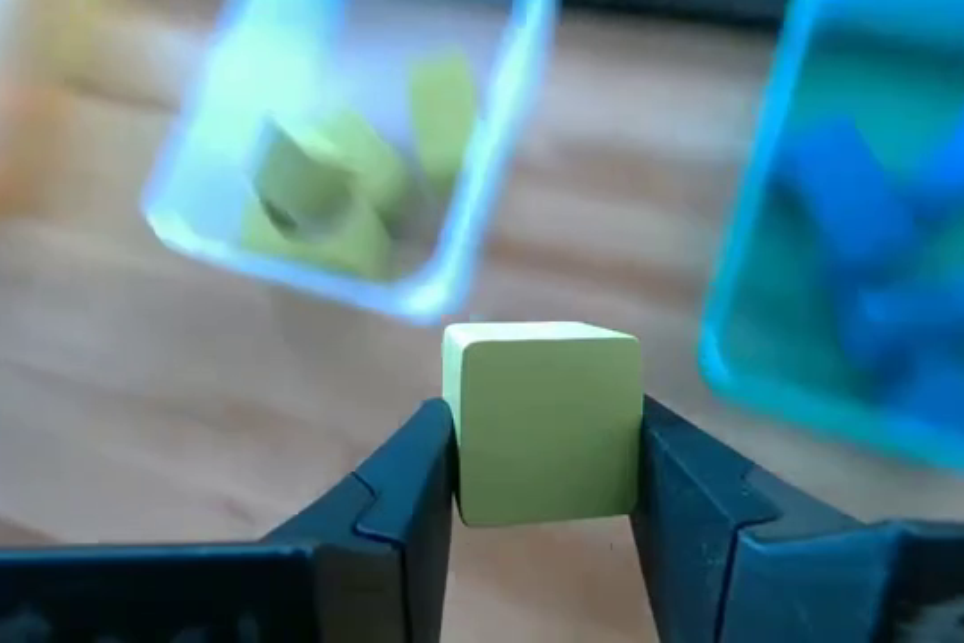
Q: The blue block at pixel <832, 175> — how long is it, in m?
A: 0.062
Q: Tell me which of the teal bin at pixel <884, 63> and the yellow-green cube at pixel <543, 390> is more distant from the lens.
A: teal bin
